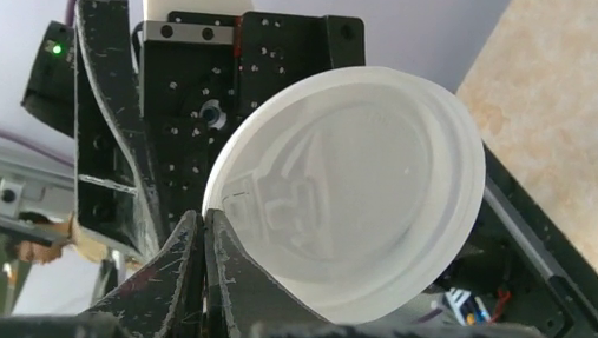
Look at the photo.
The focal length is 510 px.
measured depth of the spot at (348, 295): 18.3 centimeters
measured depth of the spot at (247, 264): 10.1 centimeters
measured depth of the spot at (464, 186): 17.8 centimeters
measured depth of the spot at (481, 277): 55.5 centimeters
